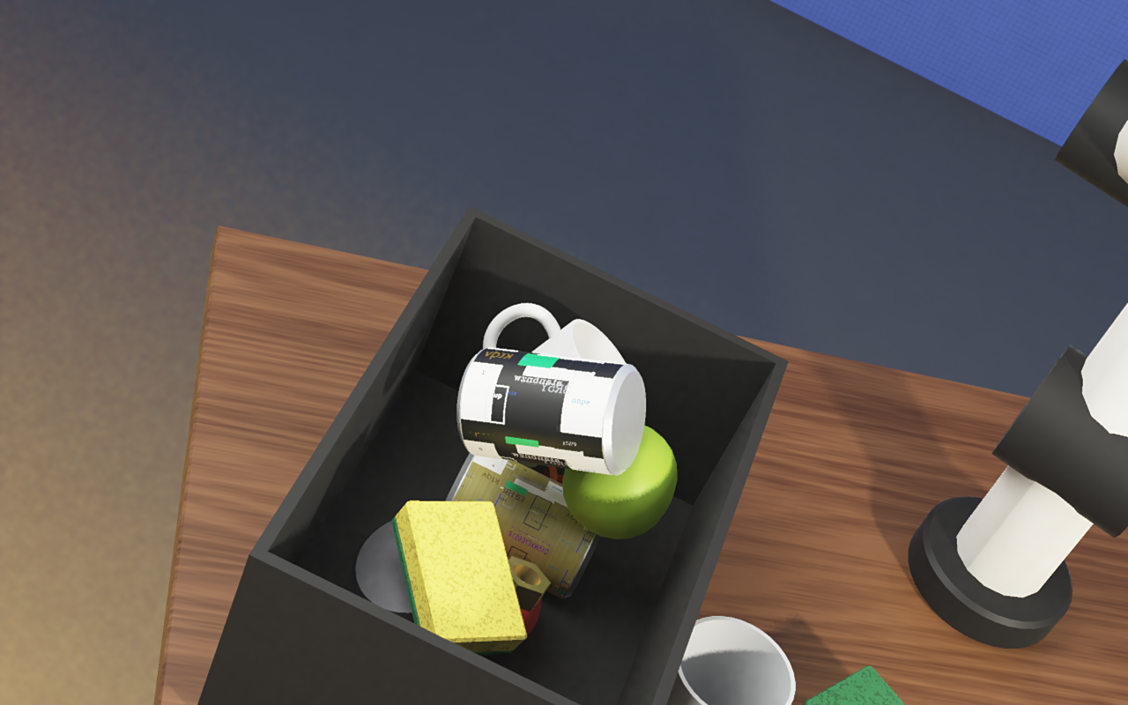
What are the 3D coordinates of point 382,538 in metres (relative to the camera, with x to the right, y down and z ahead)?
(-0.122, 0.125, 1.276)

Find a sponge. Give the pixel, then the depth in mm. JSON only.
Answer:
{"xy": [459, 575], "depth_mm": 1213}

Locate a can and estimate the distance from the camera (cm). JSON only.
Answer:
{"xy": [552, 411], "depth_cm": 122.6}

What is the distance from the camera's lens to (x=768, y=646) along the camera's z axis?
127.0 cm

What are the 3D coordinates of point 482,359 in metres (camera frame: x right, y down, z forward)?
(-0.054, 0.005, 1.260)

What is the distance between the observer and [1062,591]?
1509 millimetres

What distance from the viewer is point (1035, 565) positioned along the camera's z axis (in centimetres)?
145.9

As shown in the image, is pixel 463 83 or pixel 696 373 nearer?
pixel 696 373

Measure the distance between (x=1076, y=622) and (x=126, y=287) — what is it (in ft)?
4.908

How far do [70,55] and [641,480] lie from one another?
188.2 centimetres

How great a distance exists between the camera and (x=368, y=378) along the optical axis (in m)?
1.231

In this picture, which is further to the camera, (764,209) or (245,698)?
(764,209)

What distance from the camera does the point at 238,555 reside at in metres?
1.313

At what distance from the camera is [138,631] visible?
87.29 inches

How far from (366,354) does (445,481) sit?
135 mm

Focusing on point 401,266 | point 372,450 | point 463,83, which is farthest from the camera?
point 463,83

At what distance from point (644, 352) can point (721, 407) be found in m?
0.072

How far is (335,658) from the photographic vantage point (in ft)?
3.725

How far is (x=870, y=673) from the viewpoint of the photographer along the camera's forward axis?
1376 mm
